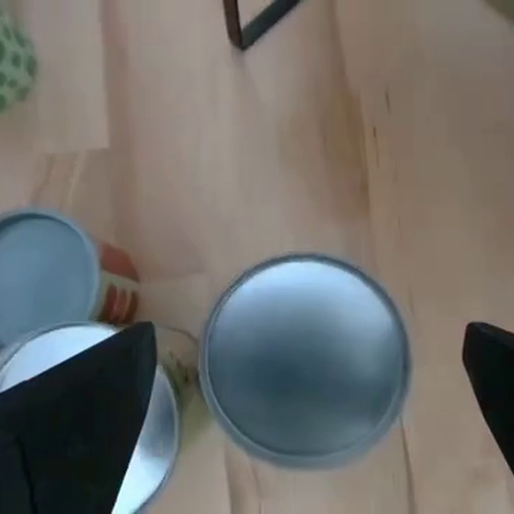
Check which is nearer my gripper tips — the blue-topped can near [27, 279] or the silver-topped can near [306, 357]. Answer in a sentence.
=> That would be the silver-topped can.
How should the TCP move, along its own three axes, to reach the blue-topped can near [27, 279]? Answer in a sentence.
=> Move 12.0 cm left, 2.4 cm down and 9.2 cm forward.
